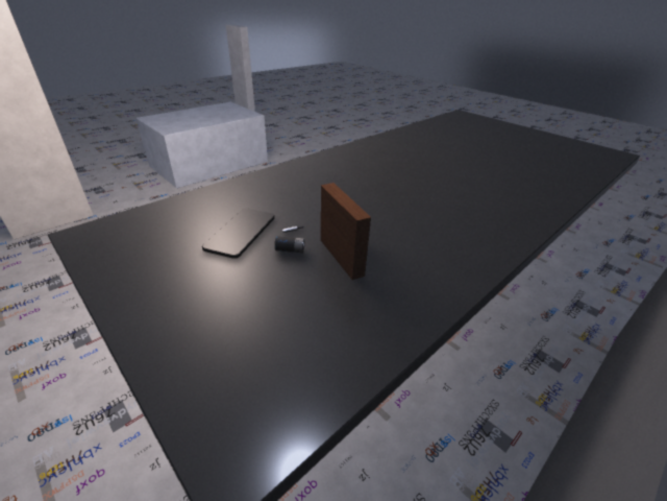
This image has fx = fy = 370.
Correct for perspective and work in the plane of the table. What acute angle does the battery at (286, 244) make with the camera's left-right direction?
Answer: Around 5 degrees
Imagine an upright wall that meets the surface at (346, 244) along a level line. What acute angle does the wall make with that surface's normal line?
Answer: Around 90 degrees
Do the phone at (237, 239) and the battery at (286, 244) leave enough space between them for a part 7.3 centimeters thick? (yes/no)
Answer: No
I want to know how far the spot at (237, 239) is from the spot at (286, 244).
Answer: Around 9.9 centimeters
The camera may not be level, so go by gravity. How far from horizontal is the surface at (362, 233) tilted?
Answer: Around 90 degrees
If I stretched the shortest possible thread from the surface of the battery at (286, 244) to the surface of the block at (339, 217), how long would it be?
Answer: Around 3.6 centimeters
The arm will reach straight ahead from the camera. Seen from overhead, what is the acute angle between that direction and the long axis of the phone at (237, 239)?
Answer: Around 17 degrees
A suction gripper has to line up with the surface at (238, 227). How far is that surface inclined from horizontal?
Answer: Around 0 degrees
